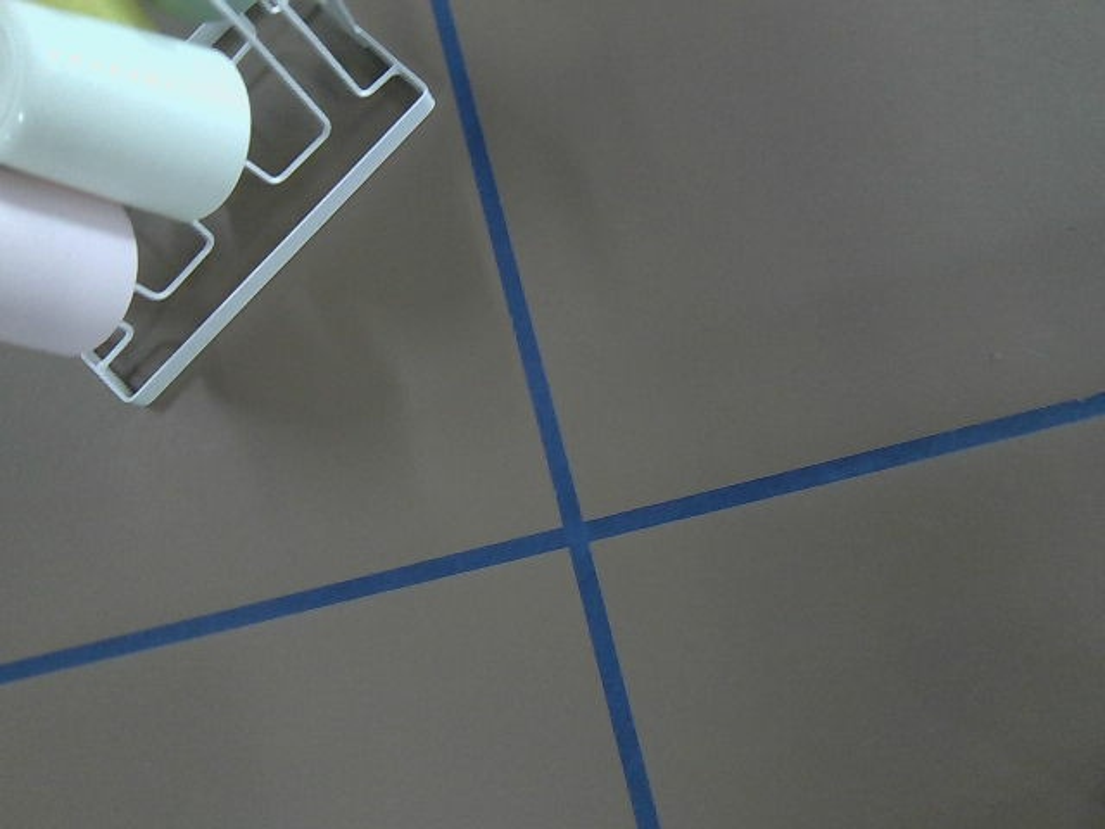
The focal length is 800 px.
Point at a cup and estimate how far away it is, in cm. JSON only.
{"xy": [66, 240], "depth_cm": 31.2}
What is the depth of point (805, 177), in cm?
39.0
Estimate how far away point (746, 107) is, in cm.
39.9
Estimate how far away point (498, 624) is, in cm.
37.8
